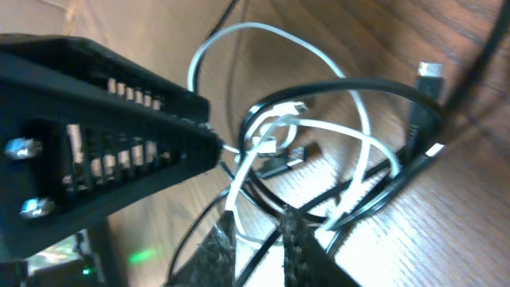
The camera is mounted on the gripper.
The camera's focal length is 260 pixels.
### In the camera image, with column numbers increasing leftward, does the black slotted housing at pixel (x=69, y=68) have a smaller or larger column number than the gripper?
a. larger
b. smaller
a

### Along the image's horizontal, which way should someone push the black USB plug at pixel (x=417, y=122) to move it toward the black slotted housing at pixel (x=69, y=68), left or right?
a. right
b. left
b

### When the black USB plug at pixel (x=417, y=122) is dragged toward the photo's centre, which side of it leads, left or right?
a. left
b. right
a

